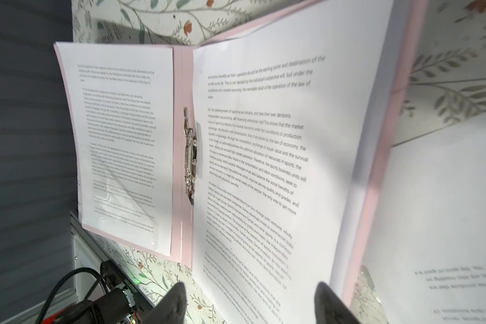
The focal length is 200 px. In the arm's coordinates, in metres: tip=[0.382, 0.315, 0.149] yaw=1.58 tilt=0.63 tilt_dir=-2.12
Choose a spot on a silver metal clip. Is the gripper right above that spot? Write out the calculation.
Silver metal clip: at (189, 132)
Where the gripper would land: (305, 227)
Error right in the picture ≈ -0.163 m
Error up in the picture ≈ 0.080 m
Picture right, in the arm's axes = (cos(yaw), sin(yaw)) = (cos(1.58), sin(1.58)) = (-0.009, 1.000)
Picture up, in the arm's axes = (-sin(yaw), cos(yaw)) = (-1.000, -0.009)
Move = error right * picture right + error up * picture up = -0.163 * (-0.009, 1.000) + 0.080 * (-1.000, -0.009) = (-0.079, -0.164) m
Goal = tip + move = (0.382, 0.315) + (-0.079, -0.164) = (0.303, 0.151) m
Length of the move = sqrt((-0.079)^2 + (-0.164)^2) = 0.182 m
Lined up (within 0.02 m)? 0.182 >= 0.02, so no
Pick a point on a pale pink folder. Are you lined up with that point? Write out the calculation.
Pale pink folder: at (181, 247)
Where the gripper would land: (305, 227)
Error right in the picture ≈ -0.218 m
Error up in the picture ≈ -0.092 m
Picture right, in the arm's axes = (cos(yaw), sin(yaw)) = (cos(1.58), sin(1.58)) = (-0.009, 1.000)
Picture up, in the arm's axes = (-sin(yaw), cos(yaw)) = (-1.000, -0.009)
Move = error right * picture right + error up * picture up = -0.218 * (-0.009, 1.000) + (-0.092) * (-1.000, -0.009) = (0.094, -0.217) m
Goal = tip + move = (0.382, 0.315) + (0.094, -0.217) = (0.476, 0.098) m
Length of the move = sqrt(0.094^2 + (-0.217)^2) = 0.236 m
Lined up (within 0.02 m)? 0.236 >= 0.02, so no
